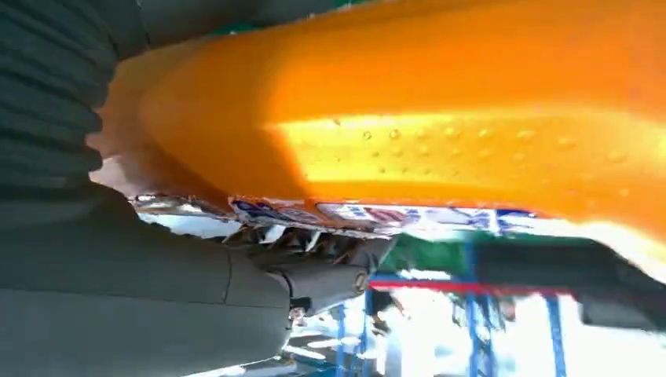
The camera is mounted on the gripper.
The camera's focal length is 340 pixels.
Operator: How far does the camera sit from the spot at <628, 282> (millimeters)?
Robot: 585
